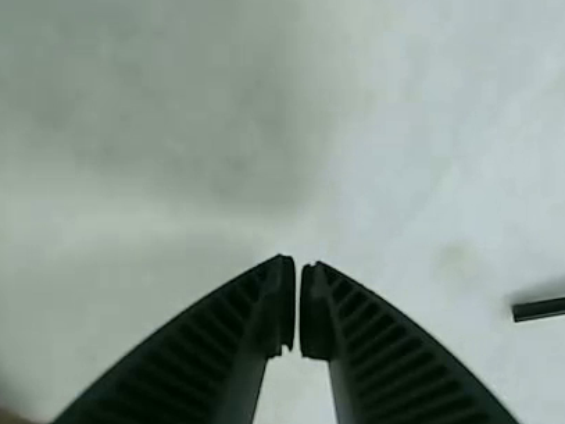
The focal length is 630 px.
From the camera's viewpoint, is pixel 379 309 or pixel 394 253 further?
pixel 394 253

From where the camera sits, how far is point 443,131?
0.428 ft

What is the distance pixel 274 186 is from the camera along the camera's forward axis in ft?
0.442

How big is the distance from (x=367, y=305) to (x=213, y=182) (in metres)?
0.044

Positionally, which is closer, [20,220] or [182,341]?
[182,341]

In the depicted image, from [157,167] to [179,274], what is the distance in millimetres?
26

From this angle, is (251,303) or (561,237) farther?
(561,237)

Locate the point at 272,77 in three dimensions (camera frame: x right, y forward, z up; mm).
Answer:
(-2, 125, 27)

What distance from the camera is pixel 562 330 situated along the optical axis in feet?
0.499

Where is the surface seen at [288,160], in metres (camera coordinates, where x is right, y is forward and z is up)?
(0.001, 0.132, 0.011)

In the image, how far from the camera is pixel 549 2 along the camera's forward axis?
0.120 m

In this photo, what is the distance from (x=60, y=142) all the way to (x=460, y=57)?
8.2 cm

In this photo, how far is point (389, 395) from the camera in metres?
0.092

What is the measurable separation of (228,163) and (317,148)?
0.019m

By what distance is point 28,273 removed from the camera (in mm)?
142

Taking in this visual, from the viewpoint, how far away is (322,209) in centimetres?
13.7

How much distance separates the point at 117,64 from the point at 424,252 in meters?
0.077

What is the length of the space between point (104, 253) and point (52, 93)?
0.119 feet

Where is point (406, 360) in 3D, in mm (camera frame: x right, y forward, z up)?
(19, 98, -23)

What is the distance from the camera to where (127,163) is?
132 millimetres

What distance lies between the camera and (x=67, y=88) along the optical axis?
0.125 m
